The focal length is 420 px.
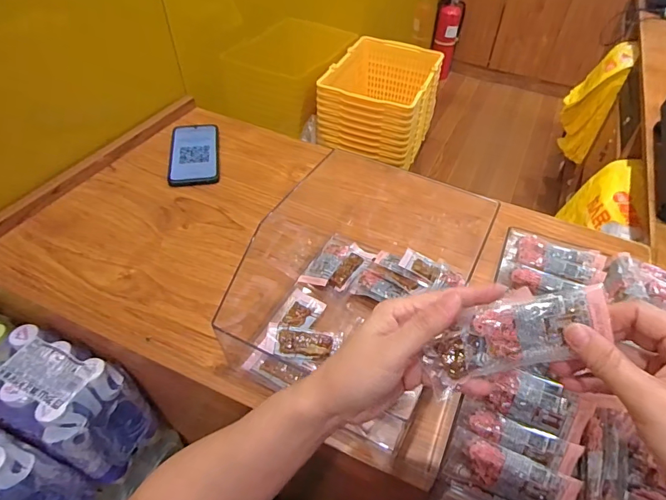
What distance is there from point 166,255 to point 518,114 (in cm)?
226.2

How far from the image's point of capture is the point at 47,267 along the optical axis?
1.912 ft

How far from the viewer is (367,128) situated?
133.6 centimetres

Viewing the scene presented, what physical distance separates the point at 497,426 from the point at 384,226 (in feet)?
1.216

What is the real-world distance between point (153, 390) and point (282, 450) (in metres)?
0.381

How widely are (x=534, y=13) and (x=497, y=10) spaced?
198mm

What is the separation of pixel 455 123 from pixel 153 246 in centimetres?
203.9

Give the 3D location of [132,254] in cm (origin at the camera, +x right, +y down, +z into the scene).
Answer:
(-27.6, 0.8, 61.1)

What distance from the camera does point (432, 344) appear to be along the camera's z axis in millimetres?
289

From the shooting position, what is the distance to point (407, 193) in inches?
28.38

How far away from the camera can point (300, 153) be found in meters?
0.807

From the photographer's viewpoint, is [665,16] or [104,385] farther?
[665,16]

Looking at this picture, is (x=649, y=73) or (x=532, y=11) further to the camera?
(x=532, y=11)

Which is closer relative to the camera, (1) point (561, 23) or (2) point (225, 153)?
(2) point (225, 153)

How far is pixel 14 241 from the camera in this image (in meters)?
0.633

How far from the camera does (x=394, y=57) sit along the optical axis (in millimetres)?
1530

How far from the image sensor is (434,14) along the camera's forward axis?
2382 millimetres

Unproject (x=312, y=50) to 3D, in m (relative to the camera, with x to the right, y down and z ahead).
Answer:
(-0.074, -0.772, 1.695)

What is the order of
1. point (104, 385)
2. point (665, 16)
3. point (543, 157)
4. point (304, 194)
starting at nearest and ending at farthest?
1. point (104, 385)
2. point (304, 194)
3. point (665, 16)
4. point (543, 157)

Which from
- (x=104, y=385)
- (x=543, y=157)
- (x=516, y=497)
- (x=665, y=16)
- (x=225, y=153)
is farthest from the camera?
(x=543, y=157)

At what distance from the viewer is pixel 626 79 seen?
1.243m

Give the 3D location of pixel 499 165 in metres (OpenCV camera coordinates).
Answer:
(0.819, -0.407, 2.031)

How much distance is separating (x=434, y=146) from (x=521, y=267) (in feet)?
6.151
